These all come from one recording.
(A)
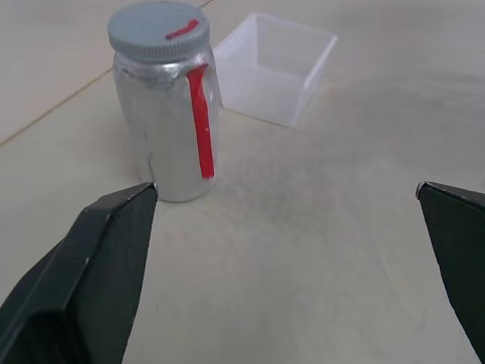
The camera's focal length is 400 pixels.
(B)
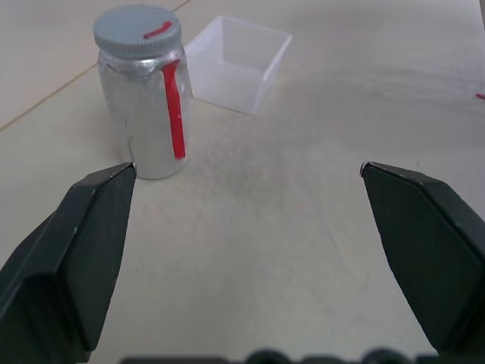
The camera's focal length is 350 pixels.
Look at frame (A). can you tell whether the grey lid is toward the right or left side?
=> left
